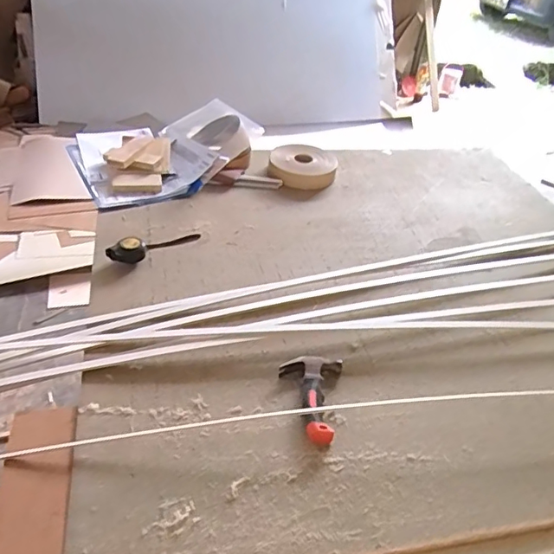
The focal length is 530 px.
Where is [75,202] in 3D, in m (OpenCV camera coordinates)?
(-0.978, -0.360, 2.569)

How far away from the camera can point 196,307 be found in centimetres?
96.3

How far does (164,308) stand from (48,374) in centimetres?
22.3

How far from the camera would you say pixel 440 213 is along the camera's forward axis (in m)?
1.386

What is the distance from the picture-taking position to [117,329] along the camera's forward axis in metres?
0.914

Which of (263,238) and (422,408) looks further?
(263,238)

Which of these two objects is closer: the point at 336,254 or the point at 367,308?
the point at 367,308

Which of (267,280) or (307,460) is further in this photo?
(267,280)

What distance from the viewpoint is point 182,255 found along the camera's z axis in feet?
3.694

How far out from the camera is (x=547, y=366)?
96.3 centimetres

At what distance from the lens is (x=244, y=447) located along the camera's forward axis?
0.759m

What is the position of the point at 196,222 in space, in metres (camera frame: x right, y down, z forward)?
(-0.189, -0.129, 1.236)

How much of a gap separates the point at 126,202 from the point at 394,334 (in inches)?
27.69

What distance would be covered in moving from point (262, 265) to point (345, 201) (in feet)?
1.232

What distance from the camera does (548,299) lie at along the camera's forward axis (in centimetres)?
111.3

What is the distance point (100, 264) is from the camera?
1068mm

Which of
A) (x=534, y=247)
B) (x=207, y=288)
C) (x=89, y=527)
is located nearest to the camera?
(x=89, y=527)

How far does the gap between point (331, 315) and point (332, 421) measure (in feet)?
0.738

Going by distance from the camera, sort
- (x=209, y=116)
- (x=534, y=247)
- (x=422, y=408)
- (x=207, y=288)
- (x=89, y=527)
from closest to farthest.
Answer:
(x=89, y=527) < (x=422, y=408) < (x=207, y=288) < (x=534, y=247) < (x=209, y=116)

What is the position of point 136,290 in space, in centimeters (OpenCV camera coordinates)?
(-27.2, 2.6, 102.1)

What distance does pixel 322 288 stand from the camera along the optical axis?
1044mm

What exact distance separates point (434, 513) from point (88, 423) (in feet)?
1.646

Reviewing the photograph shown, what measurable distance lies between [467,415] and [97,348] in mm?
610
